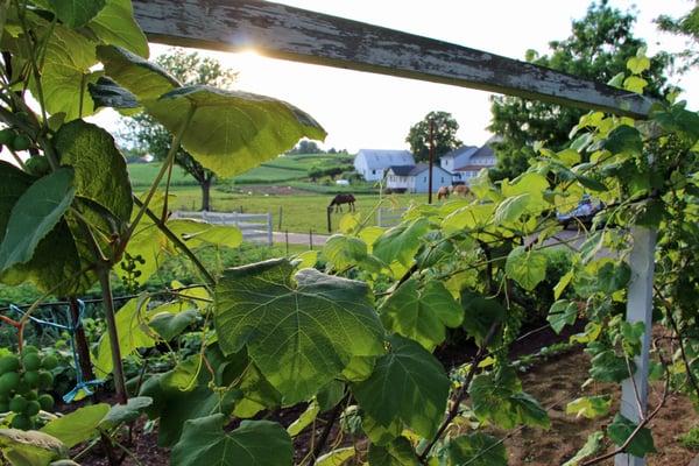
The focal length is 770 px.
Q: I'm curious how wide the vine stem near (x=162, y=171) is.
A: Approx. 0.5 cm.
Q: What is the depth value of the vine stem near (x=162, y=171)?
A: Approx. 55.9 cm.
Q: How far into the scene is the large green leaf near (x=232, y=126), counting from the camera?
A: Approx. 62.3 cm.
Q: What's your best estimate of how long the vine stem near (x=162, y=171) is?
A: Approx. 11.5 cm.
